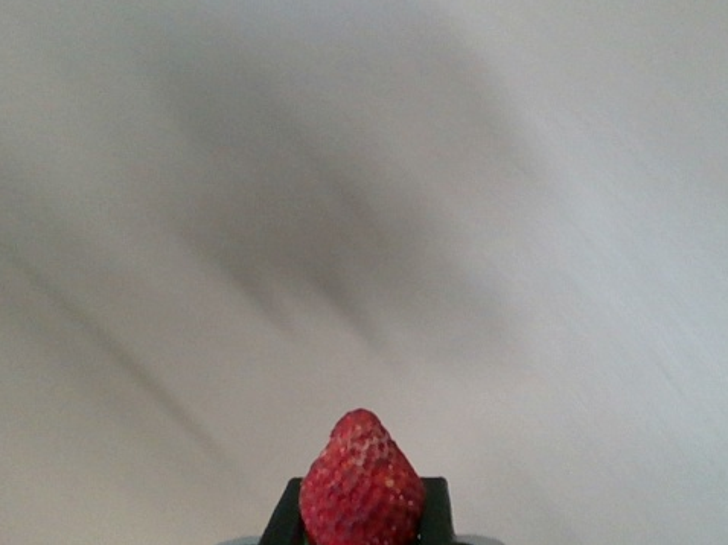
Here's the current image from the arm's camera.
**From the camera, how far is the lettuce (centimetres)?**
Not in view.

**What's the depth to the strawberry (centimetres)?**
13.5 cm.

